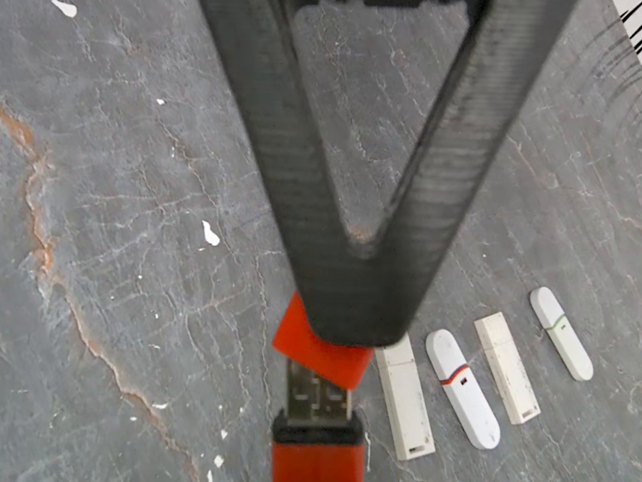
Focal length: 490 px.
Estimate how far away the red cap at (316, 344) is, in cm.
8.4
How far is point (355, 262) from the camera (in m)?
0.07
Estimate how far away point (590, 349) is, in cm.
32.4
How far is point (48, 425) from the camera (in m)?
0.17
